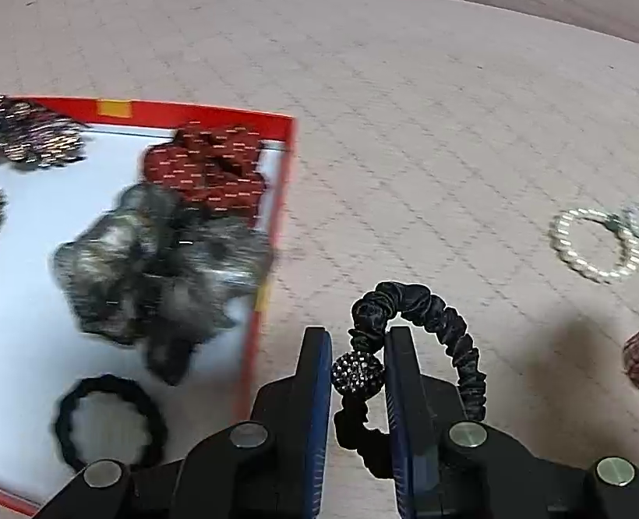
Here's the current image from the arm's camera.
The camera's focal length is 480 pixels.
> If you stretched a string from the grey scrunchie @ column 160, row 266 straight to the surface at column 488, row 5, how long would it be? In cm, please. Round it.
56 cm.
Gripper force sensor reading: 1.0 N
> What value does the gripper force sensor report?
The gripper force sensor reports 1.0 N.
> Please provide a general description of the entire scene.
A gripper with two dark jaws is positioned around a black gathered hair tie with a sparkling bead, above a pale surface with a diamond pattern. On the left, a red-edged tray with a white interior holds several hair accessories, including a red patterned one and a sheer grey one. A ring of pearl-like beads lies on the surface to the right.
> how about the grey scrunchie @ column 160, row 266, is it farther than 10 cm from the camera
(yes/no)
Yes.
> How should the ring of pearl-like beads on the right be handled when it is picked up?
Grip it gently, without stretching it.
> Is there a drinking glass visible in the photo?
No, there is not.
